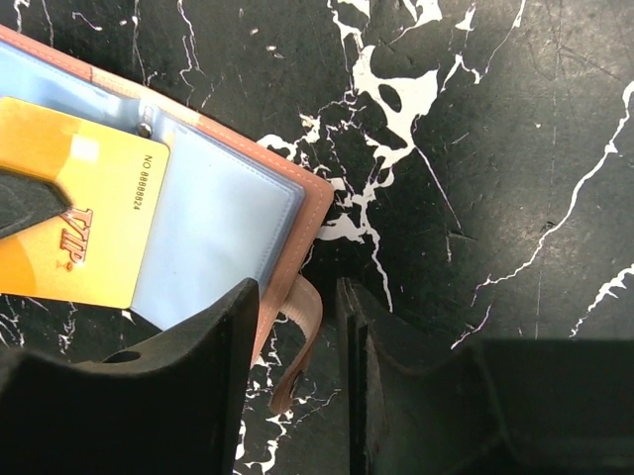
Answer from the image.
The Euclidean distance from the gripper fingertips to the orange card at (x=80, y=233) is 9.0 cm.
